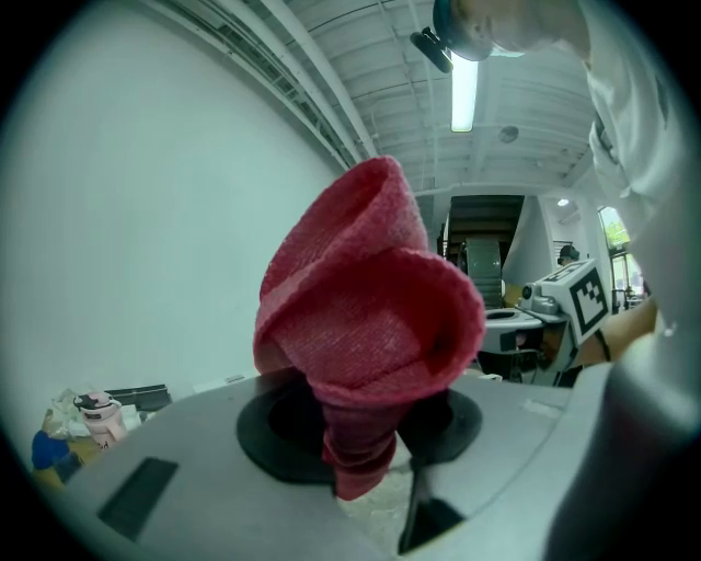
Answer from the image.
1. Tell me how far into the scene the spot at pixel (309, 146) sits, measured from the camera. [m]
1.38
2. How far off is the spot at pixel (349, 352) from whoever took this picture (m)?
0.07
3. Estimate how far from the lens the spot at pixel (331, 179) is. [m]
1.77
4. Any idea how far the spot at pixel (495, 222) is from the spot at pixel (349, 352) (m)?
3.73
5. I want to know how far the spot at pixel (495, 222) is from the camera. [m]
2.42
